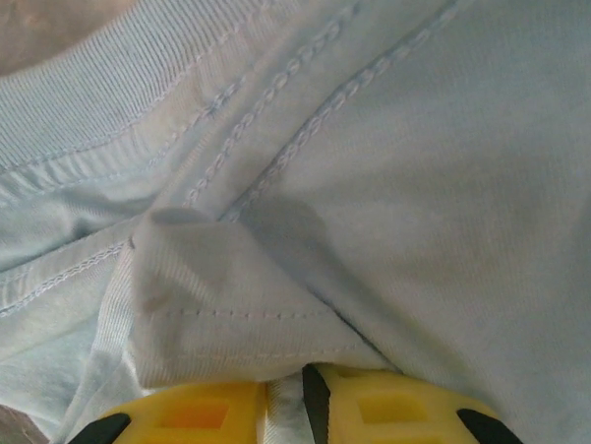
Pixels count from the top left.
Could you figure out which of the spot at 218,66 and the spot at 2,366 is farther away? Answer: spot at 2,366
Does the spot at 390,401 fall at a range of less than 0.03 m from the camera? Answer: nope
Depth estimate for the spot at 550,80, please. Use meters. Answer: 0.068
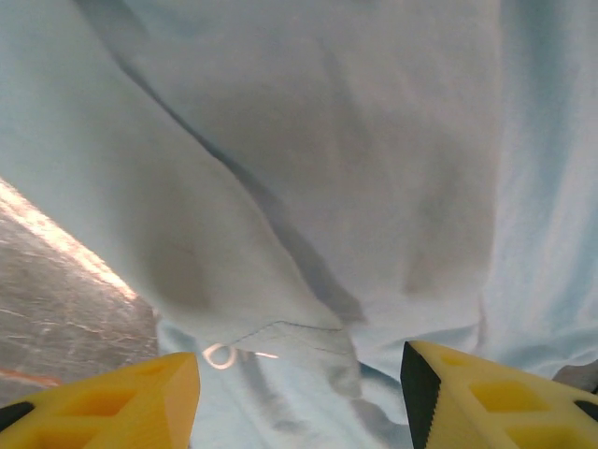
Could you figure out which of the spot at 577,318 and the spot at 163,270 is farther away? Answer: spot at 577,318
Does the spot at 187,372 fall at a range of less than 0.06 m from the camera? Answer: nope
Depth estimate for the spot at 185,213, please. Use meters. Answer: 0.088
